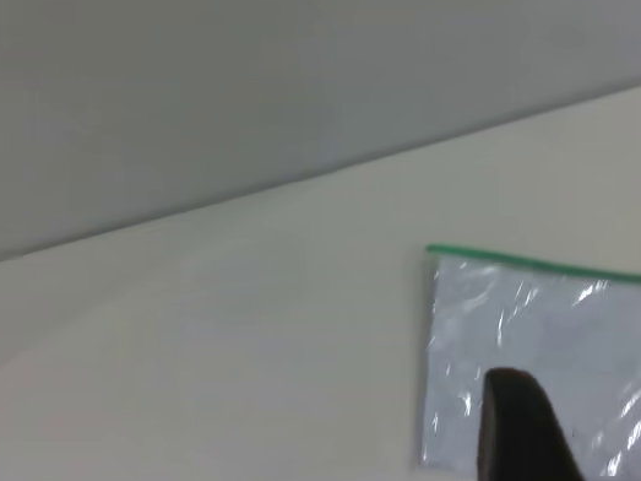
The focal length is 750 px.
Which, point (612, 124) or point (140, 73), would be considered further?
point (612, 124)

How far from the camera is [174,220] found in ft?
2.74

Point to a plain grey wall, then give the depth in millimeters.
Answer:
(253, 57), 671 millimeters

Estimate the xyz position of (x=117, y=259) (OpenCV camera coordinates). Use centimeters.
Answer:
(-21.7, 2.0, 81.4)

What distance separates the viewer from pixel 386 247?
2.666 feet

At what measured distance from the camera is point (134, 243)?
825 millimetres

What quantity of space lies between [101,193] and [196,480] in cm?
30.3

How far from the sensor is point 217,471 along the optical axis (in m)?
0.69

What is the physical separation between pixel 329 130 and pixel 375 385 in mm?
273

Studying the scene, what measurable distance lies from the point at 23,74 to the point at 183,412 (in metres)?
0.33

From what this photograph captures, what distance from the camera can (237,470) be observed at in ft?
2.27

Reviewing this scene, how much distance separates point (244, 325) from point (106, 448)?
172 millimetres

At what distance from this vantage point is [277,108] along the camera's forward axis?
0.74 m

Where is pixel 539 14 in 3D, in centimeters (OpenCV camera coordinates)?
(21.5, -22.2, 73.7)

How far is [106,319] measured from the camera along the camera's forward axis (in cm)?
77.7

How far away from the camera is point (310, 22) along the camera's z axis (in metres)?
0.65
